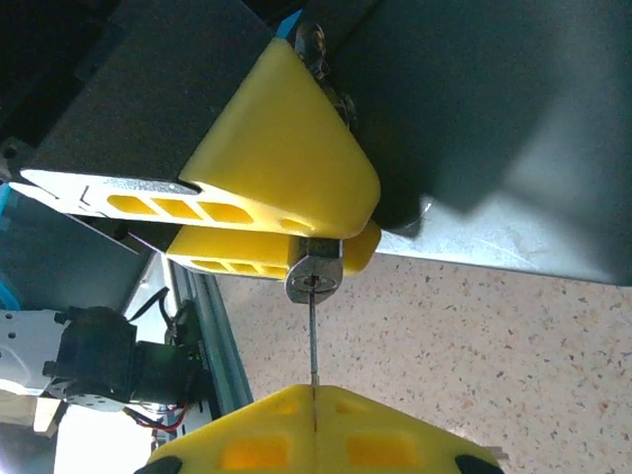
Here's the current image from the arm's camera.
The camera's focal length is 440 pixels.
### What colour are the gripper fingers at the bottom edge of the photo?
The gripper fingers at the bottom edge are yellow.

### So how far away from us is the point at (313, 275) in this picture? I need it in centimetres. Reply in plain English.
Estimated at 10.2 centimetres.

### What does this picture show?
Two robot grippers face each other with a small metal piece and a thin rod between them, above a table edge and a speckled floor.

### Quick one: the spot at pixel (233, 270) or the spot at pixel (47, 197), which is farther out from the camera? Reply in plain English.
It would be the spot at pixel (233, 270).

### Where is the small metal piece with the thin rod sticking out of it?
It is between the fingertips of the other gripper, opposite the camera's own gripper.

